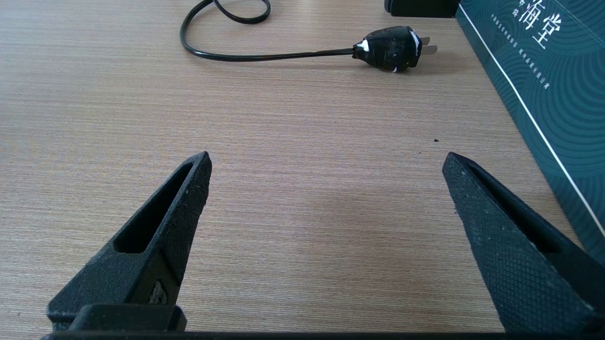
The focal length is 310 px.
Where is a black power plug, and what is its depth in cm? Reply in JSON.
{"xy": [389, 48], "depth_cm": 21.3}
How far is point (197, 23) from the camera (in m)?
0.275
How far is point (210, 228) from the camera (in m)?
0.140
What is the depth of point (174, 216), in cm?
8.2
